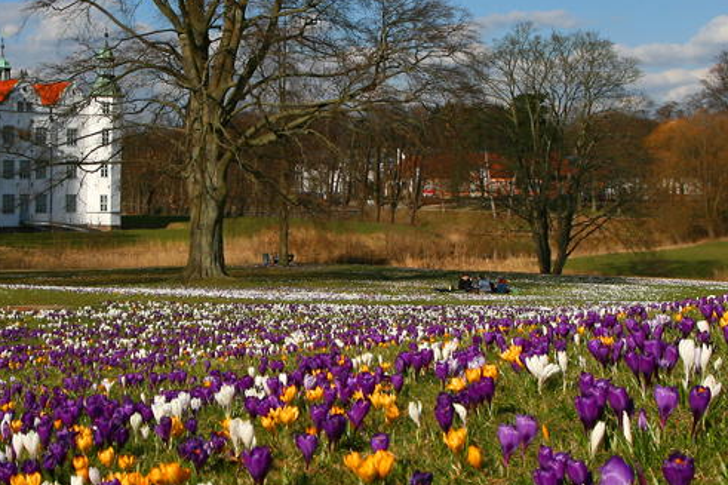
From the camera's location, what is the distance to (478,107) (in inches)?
1108

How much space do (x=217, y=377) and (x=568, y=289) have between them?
22142mm

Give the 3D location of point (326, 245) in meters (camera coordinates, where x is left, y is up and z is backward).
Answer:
(2.19, -0.18, -51.85)

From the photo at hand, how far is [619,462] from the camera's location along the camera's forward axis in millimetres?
2407

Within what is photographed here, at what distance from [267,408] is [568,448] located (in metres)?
1.45

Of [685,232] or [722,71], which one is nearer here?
[685,232]

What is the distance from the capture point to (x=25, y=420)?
4.70 metres

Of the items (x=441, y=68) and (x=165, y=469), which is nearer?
(x=165, y=469)

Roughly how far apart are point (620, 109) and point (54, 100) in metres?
30.8

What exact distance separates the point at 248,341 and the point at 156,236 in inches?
2155

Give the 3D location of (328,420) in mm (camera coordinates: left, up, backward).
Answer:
(154, -751, -3786)

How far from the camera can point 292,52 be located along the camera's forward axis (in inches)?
1031

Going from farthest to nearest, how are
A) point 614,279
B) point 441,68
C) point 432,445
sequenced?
point 614,279 → point 441,68 → point 432,445

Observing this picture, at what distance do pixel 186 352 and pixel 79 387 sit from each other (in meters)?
2.29

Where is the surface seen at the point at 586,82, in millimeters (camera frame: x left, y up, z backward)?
(-11154, 8097, -46750)

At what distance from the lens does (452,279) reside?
3278 centimetres

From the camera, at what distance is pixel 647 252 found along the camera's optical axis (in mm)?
56433

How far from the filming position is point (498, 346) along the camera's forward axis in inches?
257

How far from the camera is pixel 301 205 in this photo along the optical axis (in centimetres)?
2620

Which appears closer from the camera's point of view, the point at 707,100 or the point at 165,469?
the point at 165,469

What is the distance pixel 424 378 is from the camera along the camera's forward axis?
5.68 meters

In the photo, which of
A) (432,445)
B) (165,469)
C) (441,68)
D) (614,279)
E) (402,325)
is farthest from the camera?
(614,279)

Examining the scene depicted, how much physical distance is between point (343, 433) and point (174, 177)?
24.7 m
